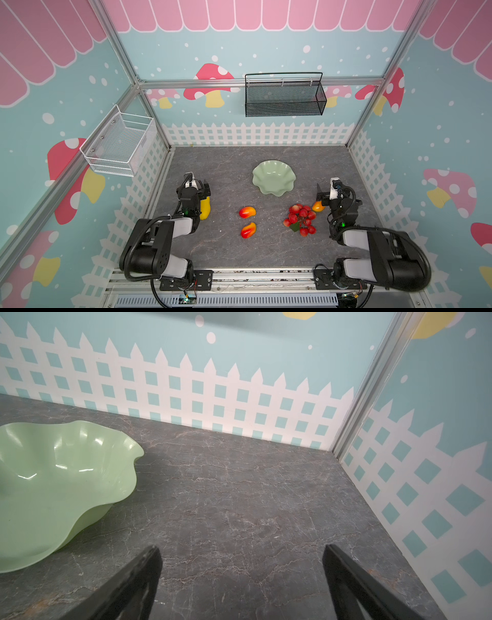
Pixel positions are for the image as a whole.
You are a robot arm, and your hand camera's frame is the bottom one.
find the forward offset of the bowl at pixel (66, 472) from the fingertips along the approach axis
6.6 inches
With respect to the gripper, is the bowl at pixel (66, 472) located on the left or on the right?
left
